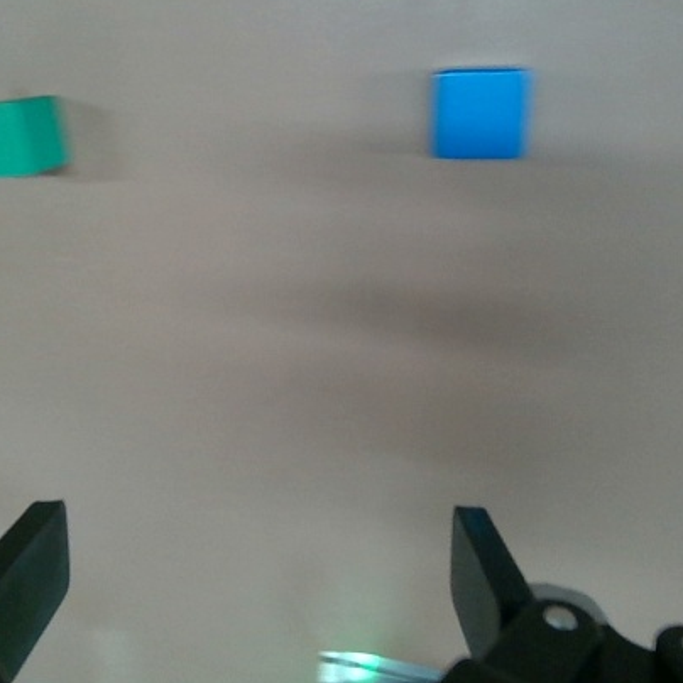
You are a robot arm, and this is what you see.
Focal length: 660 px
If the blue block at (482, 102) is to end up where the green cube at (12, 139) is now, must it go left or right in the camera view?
left
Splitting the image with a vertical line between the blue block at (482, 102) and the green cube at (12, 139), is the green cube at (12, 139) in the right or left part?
left
